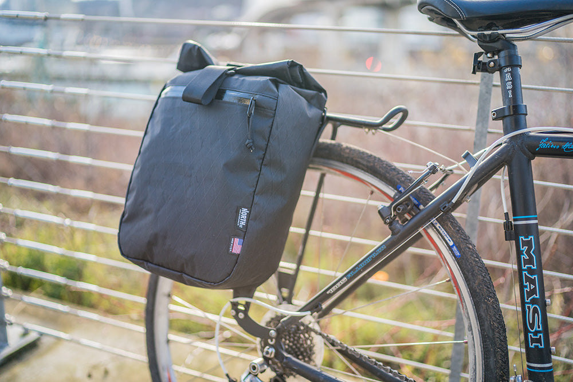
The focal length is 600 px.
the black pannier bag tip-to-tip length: 391 mm
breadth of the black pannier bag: 274 mm
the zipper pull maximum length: 87 mm
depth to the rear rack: 1060 mm
